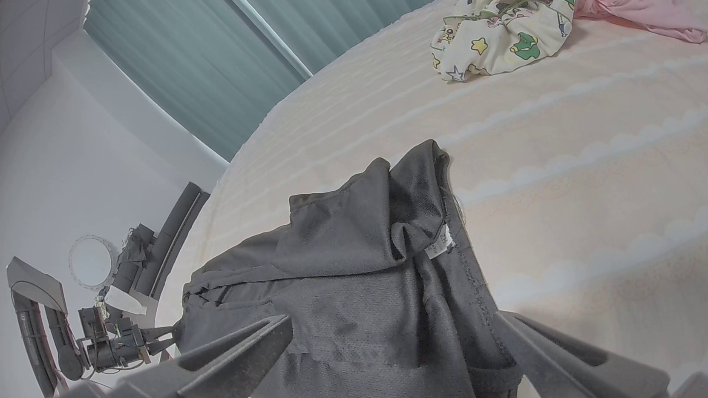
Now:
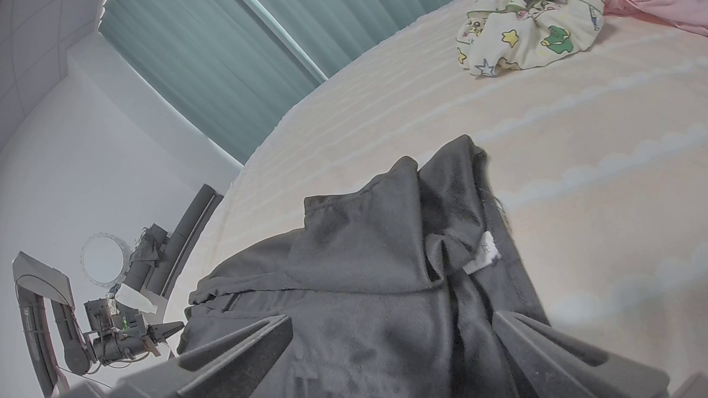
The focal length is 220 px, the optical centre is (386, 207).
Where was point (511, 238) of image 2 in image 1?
[464, 229]
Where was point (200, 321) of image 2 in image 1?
[195, 310]
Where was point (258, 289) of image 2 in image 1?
[249, 281]
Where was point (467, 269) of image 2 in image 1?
[429, 254]
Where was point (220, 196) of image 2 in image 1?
[206, 194]
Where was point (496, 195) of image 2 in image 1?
[454, 192]
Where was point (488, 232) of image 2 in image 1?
[446, 224]
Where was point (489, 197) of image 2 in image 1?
[448, 194]
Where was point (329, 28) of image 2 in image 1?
[314, 24]
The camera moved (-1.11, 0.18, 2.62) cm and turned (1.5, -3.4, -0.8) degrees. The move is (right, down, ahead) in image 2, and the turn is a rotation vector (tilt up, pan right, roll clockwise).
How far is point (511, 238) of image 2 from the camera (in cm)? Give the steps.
In image 1: (464, 229)
Lens distortion: too large to triangulate
Estimated depth ≈ 12.2 cm
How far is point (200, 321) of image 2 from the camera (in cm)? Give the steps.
In image 1: (195, 310)
Lens distortion: too large to triangulate
Estimated depth ≈ 29.6 cm
